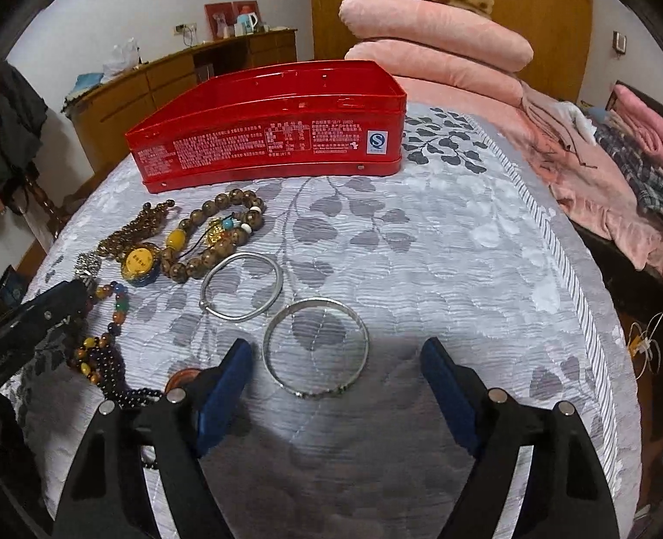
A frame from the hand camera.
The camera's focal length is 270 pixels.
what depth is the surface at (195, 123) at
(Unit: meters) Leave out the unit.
0.161
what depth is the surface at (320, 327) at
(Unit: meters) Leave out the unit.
0.124
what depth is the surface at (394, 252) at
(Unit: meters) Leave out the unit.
0.150
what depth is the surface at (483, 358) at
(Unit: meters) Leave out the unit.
0.108
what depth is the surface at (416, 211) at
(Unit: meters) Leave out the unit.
0.173
